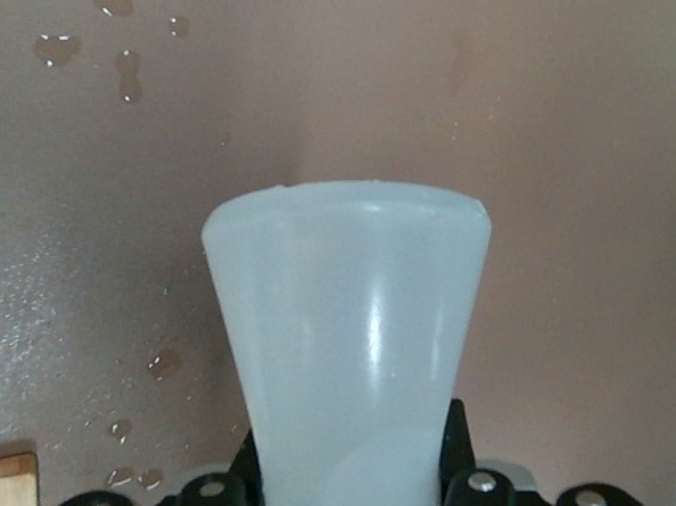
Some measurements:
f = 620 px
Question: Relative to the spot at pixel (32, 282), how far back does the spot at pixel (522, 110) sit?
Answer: 77 mm.

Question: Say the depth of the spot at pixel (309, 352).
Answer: 124 mm.

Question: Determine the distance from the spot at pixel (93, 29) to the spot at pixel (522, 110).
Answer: 271 mm.

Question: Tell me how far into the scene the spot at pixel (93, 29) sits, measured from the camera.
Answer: 286 mm.

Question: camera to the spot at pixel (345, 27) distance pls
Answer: 332 mm.

